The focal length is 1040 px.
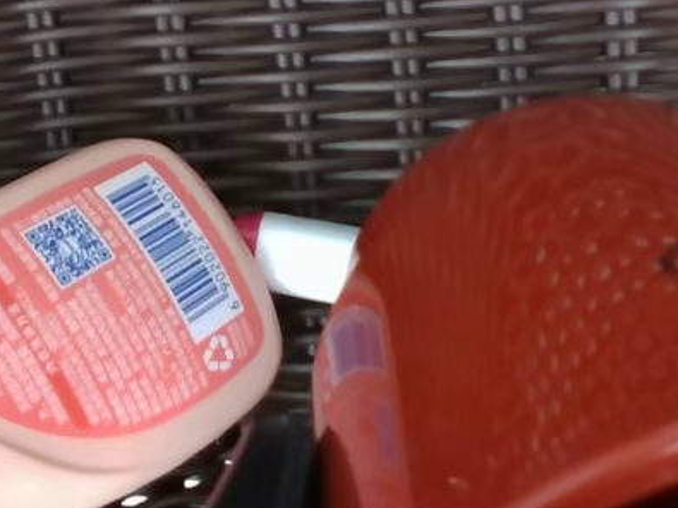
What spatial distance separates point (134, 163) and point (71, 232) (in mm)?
19

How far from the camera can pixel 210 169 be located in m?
0.199

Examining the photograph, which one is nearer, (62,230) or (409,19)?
(62,230)

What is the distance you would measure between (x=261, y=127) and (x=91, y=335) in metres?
0.060

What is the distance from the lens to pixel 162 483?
0.211m

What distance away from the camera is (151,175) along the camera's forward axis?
0.173 metres

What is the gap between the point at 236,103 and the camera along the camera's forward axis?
19.7cm

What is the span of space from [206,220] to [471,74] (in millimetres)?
58

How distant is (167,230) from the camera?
0.554 ft

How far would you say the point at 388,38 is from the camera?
0.635 ft

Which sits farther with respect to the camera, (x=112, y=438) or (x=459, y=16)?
(x=459, y=16)

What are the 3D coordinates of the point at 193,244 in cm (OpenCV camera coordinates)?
(-2.4, -0.2, 17.1)

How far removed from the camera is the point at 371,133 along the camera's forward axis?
197 millimetres

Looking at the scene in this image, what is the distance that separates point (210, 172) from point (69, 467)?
2.72 inches

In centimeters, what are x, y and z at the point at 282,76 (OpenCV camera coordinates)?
(-1.1, -3.4, 19.5)

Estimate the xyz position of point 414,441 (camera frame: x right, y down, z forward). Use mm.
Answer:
(6, 14, 81)

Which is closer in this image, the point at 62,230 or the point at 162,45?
the point at 62,230

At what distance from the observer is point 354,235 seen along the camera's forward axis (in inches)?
7.37

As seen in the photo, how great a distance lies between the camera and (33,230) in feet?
0.512

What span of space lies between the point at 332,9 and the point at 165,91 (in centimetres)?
3.5
